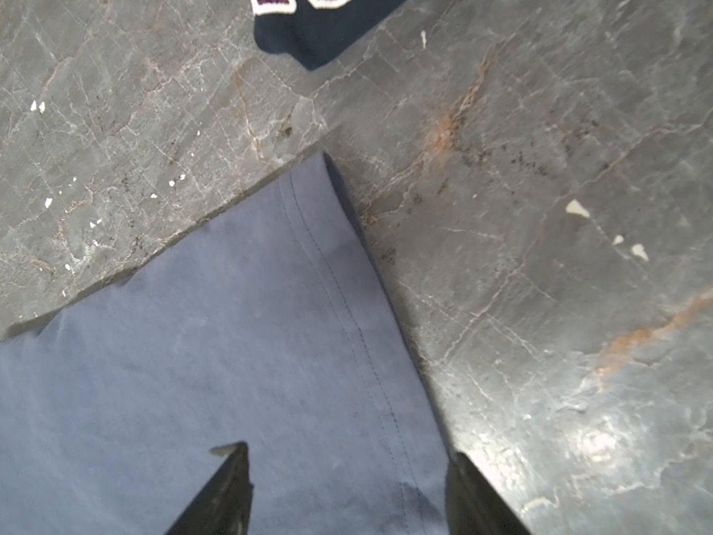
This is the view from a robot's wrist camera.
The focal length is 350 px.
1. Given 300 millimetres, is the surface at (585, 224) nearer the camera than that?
Yep.
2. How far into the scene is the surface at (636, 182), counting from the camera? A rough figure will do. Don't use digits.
One hundred twenty-four millimetres.
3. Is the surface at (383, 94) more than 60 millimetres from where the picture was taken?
Yep.
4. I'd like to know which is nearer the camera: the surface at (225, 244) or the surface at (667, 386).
The surface at (667, 386).
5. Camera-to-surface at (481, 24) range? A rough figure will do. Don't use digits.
One hundred thirty-four millimetres.
